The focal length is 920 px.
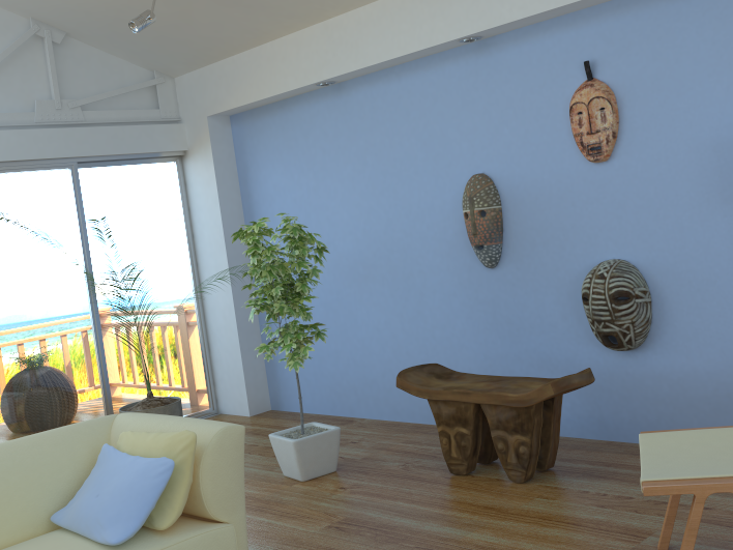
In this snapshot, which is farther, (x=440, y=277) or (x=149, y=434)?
(x=440, y=277)

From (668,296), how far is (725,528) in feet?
4.28

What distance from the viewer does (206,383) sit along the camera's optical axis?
699 centimetres

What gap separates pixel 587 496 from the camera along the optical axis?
4.00 metres

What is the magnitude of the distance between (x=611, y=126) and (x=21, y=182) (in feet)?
12.5

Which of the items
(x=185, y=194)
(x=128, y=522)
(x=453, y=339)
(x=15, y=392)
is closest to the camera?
(x=128, y=522)

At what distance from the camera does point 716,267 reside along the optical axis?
4233 millimetres

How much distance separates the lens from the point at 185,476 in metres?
3.23

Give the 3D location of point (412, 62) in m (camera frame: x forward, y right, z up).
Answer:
(5.38, 0.27, 1.26)

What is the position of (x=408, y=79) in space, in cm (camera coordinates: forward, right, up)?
(542, 25, 117)

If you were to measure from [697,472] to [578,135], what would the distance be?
2207mm

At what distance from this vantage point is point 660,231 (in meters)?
4.41

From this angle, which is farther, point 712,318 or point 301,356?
point 301,356

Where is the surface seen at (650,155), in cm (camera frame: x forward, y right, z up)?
(438, 136, 57)

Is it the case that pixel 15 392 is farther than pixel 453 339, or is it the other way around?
pixel 15 392

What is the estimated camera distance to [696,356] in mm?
4376

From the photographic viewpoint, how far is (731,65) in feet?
13.2

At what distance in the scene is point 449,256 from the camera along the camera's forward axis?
17.7ft

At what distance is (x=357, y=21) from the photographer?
5372 millimetres

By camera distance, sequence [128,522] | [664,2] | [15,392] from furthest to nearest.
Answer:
1. [15,392]
2. [664,2]
3. [128,522]

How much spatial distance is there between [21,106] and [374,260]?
8.44 ft

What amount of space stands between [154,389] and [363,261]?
1929 mm

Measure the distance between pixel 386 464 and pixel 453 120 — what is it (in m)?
1.95
